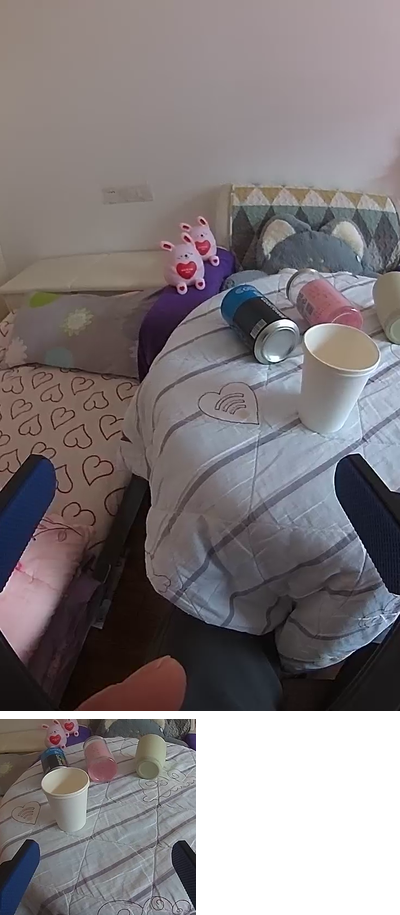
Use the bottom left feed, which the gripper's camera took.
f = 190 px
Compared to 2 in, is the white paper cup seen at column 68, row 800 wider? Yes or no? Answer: yes
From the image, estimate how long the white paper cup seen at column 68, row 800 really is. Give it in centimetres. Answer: 10.7 cm or so.
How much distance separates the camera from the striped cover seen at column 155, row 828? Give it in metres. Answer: About 0.324 m from the camera.
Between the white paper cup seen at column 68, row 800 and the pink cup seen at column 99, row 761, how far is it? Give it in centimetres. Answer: roughly 16.6 cm
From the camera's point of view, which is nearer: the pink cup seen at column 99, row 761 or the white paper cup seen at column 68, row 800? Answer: The white paper cup, it seems.
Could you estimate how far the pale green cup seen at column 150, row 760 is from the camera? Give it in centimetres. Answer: 41.5 cm or so.
